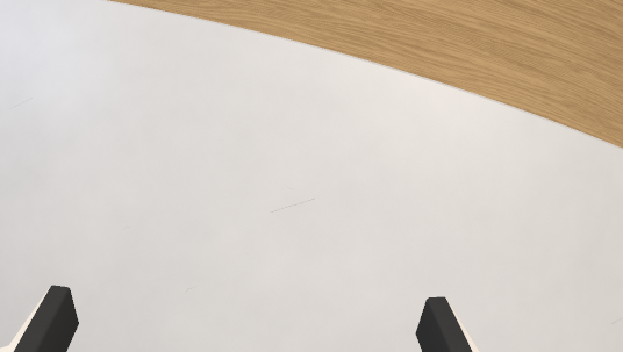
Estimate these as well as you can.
Find the distance between the spot at (56, 124) and the camera.
=> approximately 280 mm
Find the distance between the spot at (434, 235) and the camera.
=> approximately 244 mm
Find the distance between the spot at (85, 232) and the camera.
=> approximately 267 mm
Find the distance between the spot at (370, 5) and the camera.
=> approximately 1039 mm
